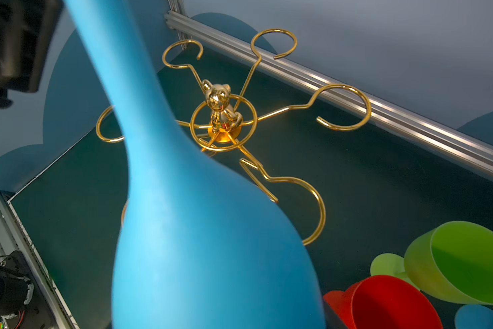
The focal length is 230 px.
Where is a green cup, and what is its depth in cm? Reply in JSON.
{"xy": [460, 262], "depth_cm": 29.6}
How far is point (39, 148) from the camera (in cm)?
65.6
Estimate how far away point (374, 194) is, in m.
0.46
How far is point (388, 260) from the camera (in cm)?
40.2
